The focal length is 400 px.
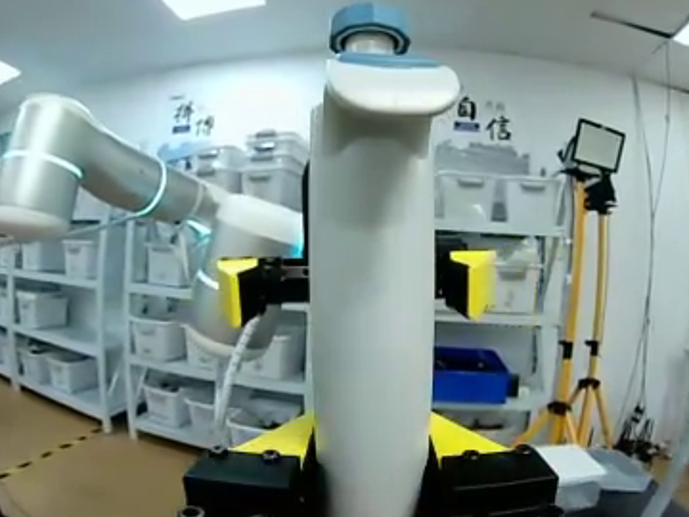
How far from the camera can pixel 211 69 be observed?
269.2cm

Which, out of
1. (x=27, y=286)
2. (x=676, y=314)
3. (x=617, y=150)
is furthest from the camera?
(x=27, y=286)

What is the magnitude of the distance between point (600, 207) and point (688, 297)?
1197mm

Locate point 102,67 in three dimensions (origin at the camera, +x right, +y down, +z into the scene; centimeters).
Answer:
(-204.7, -158.7, 266.1)

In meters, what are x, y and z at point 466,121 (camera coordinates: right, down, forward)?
(0.747, -0.862, 2.345)

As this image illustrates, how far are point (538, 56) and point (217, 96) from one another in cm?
226.9

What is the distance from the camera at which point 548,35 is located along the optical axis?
6.545 ft

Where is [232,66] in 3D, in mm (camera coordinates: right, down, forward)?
(-842, -1413, 2663)

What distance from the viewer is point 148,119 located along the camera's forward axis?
9.059ft

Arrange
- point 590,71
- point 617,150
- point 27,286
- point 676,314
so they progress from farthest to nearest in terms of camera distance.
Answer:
point 27,286
point 590,71
point 676,314
point 617,150

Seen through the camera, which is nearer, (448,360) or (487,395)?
(487,395)

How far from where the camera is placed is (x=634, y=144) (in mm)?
2140

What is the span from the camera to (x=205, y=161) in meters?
2.089

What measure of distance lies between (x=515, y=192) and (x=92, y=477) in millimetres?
2551

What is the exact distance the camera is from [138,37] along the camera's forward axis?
2293mm

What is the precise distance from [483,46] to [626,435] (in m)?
2.759

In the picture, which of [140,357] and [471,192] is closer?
[471,192]

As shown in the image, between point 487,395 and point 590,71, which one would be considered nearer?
point 487,395

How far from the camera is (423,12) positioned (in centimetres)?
202.7

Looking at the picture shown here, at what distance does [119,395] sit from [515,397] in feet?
7.928

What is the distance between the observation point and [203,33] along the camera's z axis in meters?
2.336

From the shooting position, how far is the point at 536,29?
1974 mm

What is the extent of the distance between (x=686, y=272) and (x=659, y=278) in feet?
0.861
